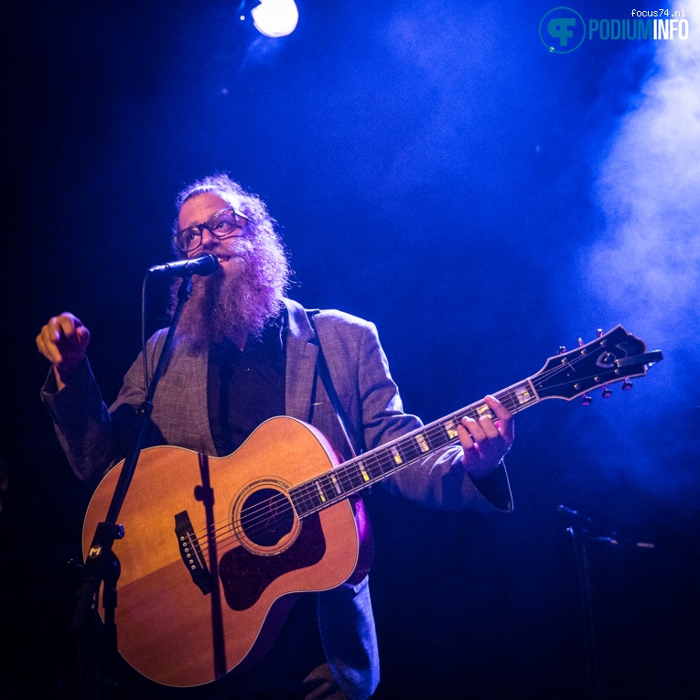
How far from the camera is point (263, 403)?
2604mm

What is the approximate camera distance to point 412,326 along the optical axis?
420 centimetres

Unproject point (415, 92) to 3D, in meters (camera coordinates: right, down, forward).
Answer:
(0.59, -2.30, 4.34)

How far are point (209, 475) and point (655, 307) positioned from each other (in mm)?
3700

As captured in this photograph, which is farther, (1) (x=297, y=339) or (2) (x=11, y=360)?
(2) (x=11, y=360)

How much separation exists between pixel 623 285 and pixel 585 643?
2879 millimetres

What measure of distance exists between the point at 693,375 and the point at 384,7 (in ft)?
13.3

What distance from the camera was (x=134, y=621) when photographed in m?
2.16

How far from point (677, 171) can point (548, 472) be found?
270 centimetres

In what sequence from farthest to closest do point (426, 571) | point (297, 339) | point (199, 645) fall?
1. point (426, 571)
2. point (297, 339)
3. point (199, 645)

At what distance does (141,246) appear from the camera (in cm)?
417

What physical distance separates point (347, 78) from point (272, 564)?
4.06 metres

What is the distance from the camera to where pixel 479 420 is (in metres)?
2.14

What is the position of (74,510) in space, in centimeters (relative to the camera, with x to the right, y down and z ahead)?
(-222, 129, 391)

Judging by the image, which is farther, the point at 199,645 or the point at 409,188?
the point at 409,188

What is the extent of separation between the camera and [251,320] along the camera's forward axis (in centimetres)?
287

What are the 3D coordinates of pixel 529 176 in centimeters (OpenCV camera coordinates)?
(157, -152, 423)

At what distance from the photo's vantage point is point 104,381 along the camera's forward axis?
4.05m

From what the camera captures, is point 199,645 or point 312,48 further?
point 312,48

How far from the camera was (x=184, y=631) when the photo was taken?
212 cm

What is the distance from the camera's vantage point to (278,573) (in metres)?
2.09

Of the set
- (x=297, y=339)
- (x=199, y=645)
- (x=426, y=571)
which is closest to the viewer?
(x=199, y=645)

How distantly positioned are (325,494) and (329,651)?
30.1 inches
